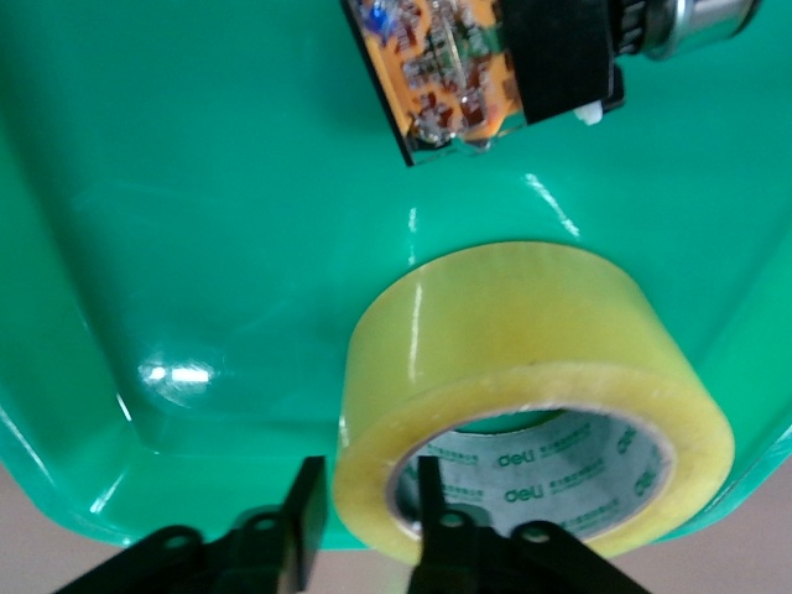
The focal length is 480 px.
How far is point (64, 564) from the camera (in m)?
0.27
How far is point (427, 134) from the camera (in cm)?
9.2
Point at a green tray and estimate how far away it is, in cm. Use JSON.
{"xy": [213, 203], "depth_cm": 12.9}
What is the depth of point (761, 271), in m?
0.15
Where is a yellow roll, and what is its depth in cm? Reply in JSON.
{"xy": [499, 328], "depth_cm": 11.7}
